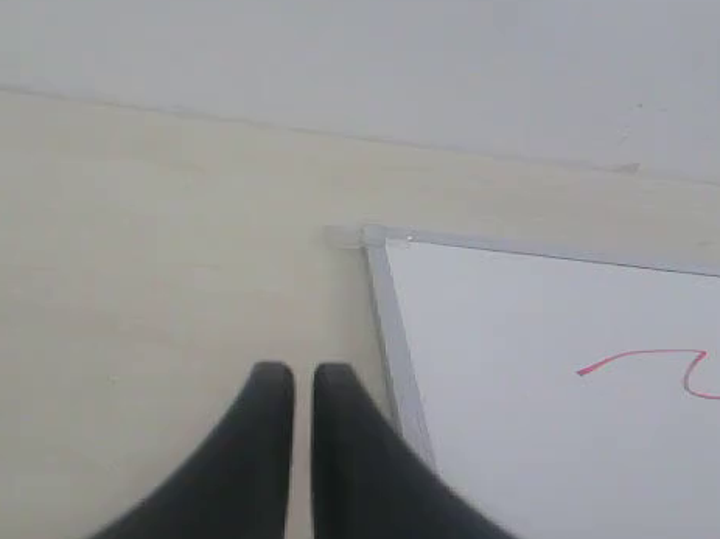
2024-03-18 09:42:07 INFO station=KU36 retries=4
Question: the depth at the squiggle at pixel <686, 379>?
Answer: roughly 461 millimeters

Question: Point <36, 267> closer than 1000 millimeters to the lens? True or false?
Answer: true

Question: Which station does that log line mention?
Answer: The log line gives the station as KU36.

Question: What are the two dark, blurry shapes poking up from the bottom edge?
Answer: They look like the fingers of the gripper.

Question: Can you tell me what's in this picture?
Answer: Two dark, blurry gripper fingers are in front of a pale surface, with part of a grey-edged white board bearing a hand-drawn mark on the right.

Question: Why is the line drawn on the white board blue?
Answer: It's not blue; it's red.

